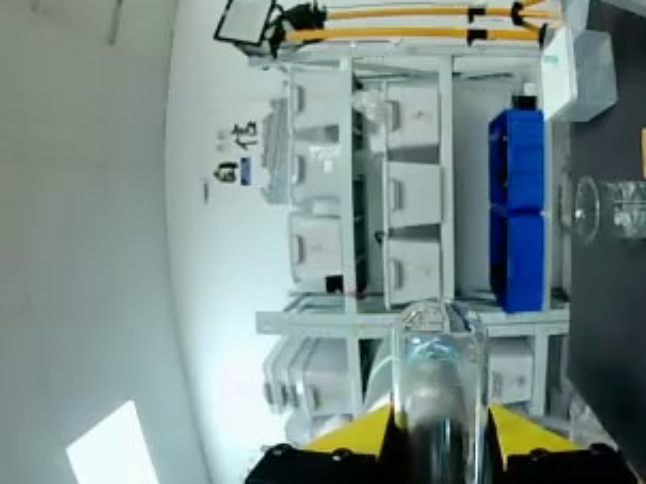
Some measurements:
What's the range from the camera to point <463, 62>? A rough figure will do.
That's 209 cm.
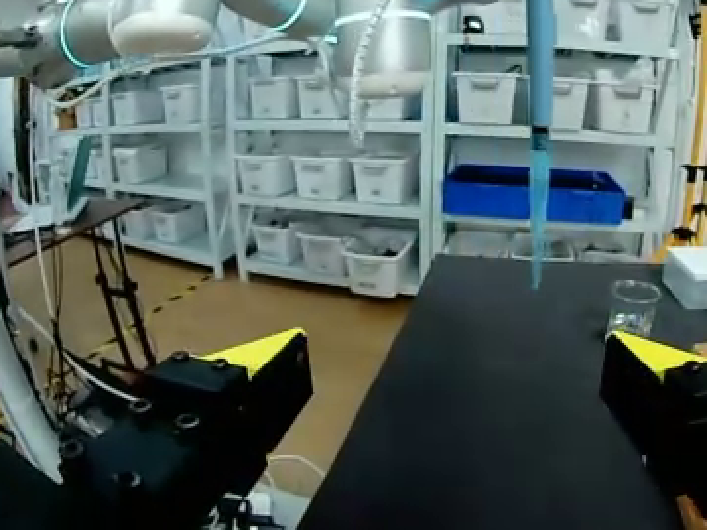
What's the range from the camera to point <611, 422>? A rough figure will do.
That's 34 cm.
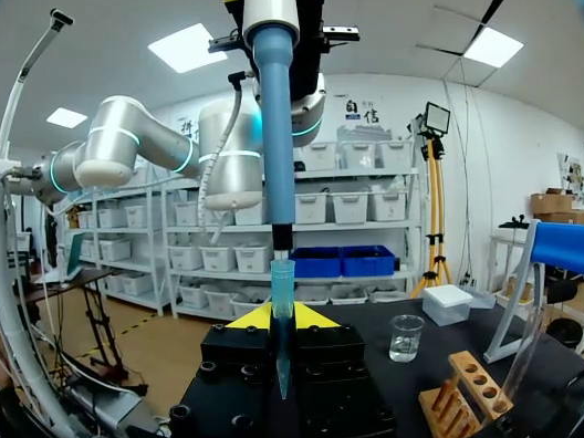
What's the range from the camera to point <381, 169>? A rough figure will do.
That's 173 cm.
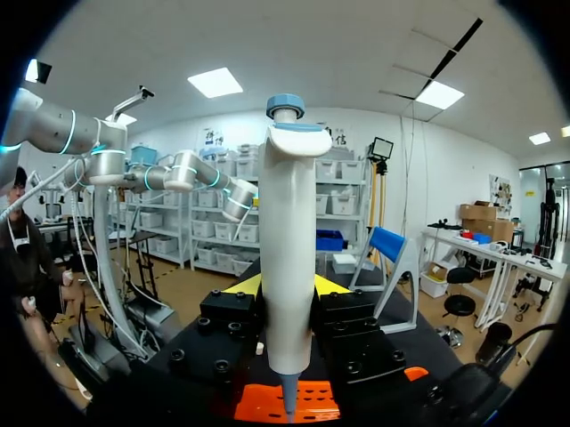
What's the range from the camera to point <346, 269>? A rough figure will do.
That's 86 cm.
